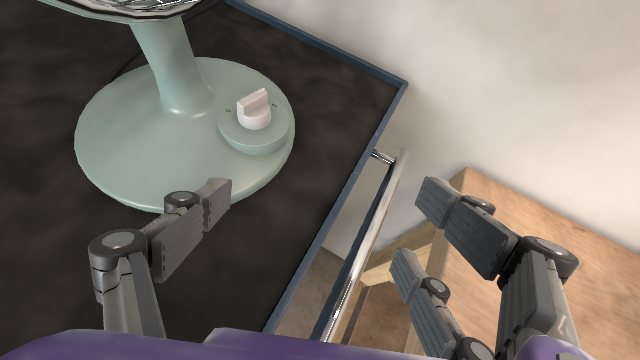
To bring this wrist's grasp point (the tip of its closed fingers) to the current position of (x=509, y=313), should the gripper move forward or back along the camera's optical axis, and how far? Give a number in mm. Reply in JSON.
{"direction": "back", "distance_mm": 84}

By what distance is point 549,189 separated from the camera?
367 millimetres

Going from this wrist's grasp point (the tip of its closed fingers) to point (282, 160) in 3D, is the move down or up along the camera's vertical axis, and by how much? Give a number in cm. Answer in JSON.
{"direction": "up", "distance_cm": 4.2}

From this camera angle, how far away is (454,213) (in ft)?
0.36

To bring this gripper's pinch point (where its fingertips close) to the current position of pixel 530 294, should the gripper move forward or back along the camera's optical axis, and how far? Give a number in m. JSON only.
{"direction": "back", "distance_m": 0.090}

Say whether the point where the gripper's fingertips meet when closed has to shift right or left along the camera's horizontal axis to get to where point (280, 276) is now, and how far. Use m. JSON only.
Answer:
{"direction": "left", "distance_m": 0.034}

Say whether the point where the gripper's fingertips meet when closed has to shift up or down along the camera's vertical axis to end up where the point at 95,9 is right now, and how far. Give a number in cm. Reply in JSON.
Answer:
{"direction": "up", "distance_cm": 8.4}

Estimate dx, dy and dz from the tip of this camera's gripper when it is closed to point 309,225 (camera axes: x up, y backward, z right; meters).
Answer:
(-0.022, -0.076, -0.011)

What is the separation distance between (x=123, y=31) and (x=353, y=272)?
43.9 cm

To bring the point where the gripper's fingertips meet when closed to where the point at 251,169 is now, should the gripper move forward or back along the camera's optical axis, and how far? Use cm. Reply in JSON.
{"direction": "forward", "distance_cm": 7.4}

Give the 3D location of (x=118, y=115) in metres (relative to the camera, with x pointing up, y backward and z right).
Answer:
(0.061, -0.215, -0.189)

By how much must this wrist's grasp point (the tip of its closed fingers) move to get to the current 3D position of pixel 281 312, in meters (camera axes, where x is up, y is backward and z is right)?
(-0.078, -0.028, -0.030)

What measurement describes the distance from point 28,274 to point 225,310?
0.474ft

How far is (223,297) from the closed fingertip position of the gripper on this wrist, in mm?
110

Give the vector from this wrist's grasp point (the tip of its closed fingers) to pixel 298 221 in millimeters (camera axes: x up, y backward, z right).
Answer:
(-18, -76, -21)

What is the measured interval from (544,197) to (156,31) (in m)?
0.55

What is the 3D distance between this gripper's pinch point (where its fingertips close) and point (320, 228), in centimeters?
8.2

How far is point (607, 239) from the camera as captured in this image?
0.38 meters

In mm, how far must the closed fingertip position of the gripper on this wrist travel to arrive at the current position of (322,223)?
84

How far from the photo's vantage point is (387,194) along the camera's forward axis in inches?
12.94
